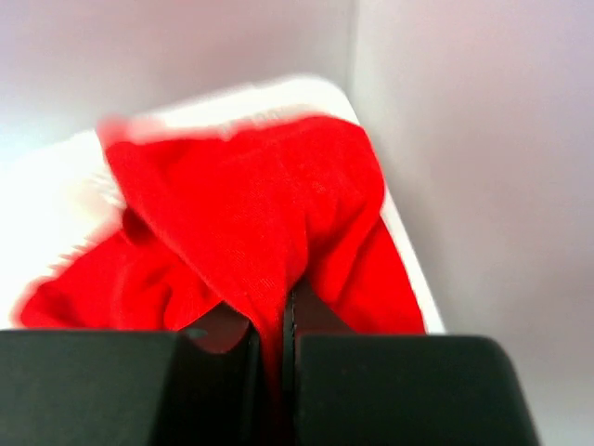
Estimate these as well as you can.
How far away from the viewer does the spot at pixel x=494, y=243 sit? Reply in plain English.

The spot at pixel x=494, y=243 sits 8.0 in from the camera.

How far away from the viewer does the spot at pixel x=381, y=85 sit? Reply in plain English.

The spot at pixel x=381, y=85 sits 10.8 in from the camera.

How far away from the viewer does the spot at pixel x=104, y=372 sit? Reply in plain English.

The spot at pixel x=104, y=372 sits 1.2 in from the camera.

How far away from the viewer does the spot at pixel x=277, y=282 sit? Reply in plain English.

The spot at pixel x=277, y=282 sits 4.2 in from the camera.

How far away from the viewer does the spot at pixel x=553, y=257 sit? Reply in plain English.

The spot at pixel x=553, y=257 sits 6.3 in from the camera.

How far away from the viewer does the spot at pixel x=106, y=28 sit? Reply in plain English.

The spot at pixel x=106, y=28 sits 8.8 in from the camera.

